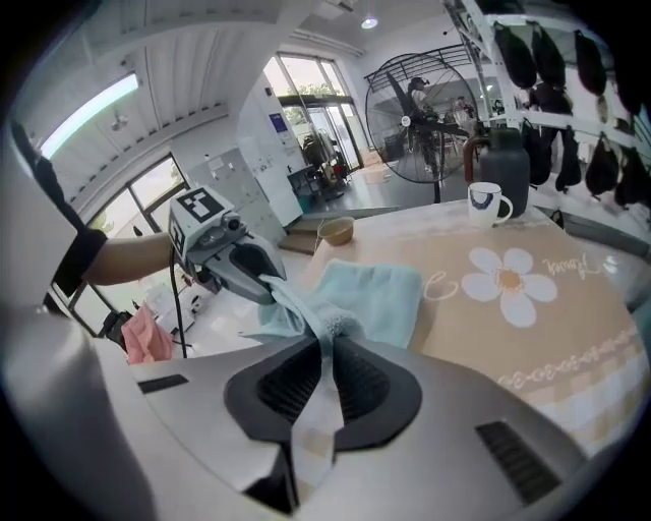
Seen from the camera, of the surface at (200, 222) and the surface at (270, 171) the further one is the surface at (270, 171).
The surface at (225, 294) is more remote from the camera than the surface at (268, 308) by 2.06 m.
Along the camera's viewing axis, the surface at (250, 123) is 2.17 m out.
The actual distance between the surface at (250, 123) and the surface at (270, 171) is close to 1.14 m.
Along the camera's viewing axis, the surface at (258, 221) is 2.42 m out.
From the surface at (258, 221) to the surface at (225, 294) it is 1.36 m.
